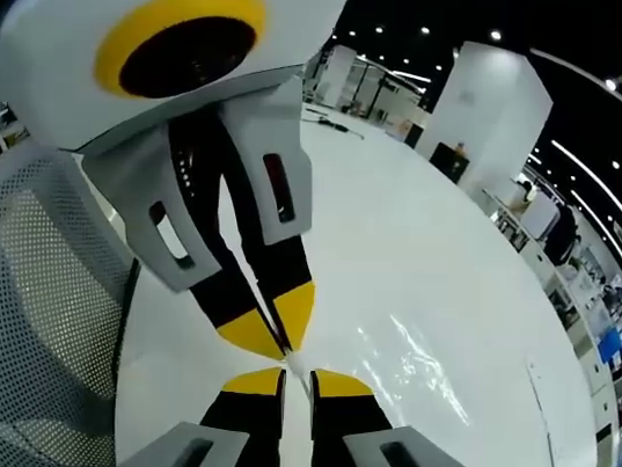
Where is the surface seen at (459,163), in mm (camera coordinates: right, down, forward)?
(1369, -652, 1891)

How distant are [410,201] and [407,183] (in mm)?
140

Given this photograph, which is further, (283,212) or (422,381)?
(422,381)

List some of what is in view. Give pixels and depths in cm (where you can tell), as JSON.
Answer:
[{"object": "black cable", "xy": [333, 125]}, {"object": "bag", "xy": [405, 357], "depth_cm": 22.6}, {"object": "table", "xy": [423, 232], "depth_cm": 48.0}]

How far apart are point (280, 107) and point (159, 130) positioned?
0.040 meters

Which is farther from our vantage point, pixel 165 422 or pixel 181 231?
pixel 165 422

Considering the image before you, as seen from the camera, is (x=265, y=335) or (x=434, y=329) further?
(x=434, y=329)

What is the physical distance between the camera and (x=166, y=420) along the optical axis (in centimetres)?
10.9

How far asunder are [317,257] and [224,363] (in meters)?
0.171

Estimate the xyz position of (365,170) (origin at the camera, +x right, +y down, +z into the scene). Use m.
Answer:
(0.147, -0.168, 0.632)

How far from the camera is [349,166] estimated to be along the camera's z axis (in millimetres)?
610

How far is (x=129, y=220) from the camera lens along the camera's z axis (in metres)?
0.068

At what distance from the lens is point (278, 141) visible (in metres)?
0.081

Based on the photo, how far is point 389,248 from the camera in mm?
377

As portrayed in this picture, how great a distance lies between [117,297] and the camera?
17.4 cm

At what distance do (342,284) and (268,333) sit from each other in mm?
179

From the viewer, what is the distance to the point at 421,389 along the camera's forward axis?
0.198 metres

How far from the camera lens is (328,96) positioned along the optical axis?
4150 mm
